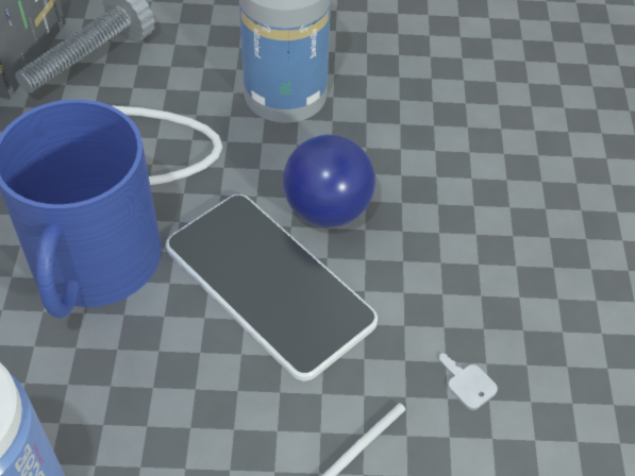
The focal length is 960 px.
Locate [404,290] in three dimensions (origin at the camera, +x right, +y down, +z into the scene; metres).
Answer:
(0.061, 0.037, 0.670)

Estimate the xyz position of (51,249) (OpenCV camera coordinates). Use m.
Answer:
(-0.158, 0.007, 0.574)

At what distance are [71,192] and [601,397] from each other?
0.394 meters

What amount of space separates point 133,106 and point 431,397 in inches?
13.45

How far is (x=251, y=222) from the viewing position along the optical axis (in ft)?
2.276

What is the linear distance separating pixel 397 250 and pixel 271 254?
0.091 metres

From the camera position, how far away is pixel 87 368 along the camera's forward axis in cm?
62.9

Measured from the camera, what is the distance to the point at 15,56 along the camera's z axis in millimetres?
766

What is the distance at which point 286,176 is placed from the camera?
0.672 meters

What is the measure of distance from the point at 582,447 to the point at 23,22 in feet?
1.734

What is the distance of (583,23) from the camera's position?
0.849 metres

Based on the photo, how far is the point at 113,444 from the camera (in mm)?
596

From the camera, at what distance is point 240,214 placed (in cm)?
69.8

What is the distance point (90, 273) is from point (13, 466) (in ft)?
0.590

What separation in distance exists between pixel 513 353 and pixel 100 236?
0.282 meters

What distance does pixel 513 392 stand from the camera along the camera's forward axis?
24.53 inches

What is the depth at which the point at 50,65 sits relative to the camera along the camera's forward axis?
0.756m

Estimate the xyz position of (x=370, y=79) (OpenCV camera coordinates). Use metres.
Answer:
(0.045, -0.133, 0.799)
